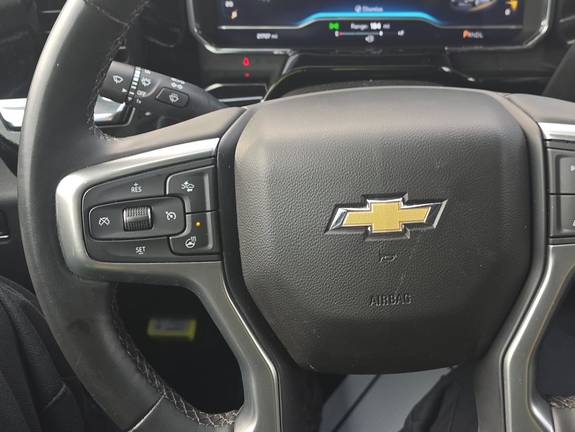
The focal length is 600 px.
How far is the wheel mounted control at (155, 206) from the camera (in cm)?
33.7
